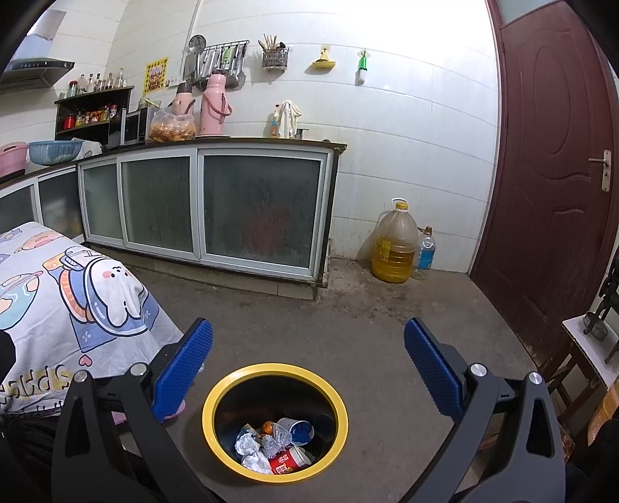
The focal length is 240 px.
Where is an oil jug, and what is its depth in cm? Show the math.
Pixel: (394, 243)
Edge pixels: (389, 282), (402, 198)
Apparent span = √((402 - 389)² + (282 - 198)²) = 85 px
True span ≈ 53.9 cm
Depth = focal length · true span / apparent span = 240 · 53.9 / 85 = 152.2 cm
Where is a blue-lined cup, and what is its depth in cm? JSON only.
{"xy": [300, 429], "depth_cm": 46.8}
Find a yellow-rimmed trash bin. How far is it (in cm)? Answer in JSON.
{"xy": [336, 416], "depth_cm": 39.1}
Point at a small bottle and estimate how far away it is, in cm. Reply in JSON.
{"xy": [424, 252], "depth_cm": 148.0}
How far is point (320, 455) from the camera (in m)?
0.377
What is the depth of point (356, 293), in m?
1.316
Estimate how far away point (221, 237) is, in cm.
114.0
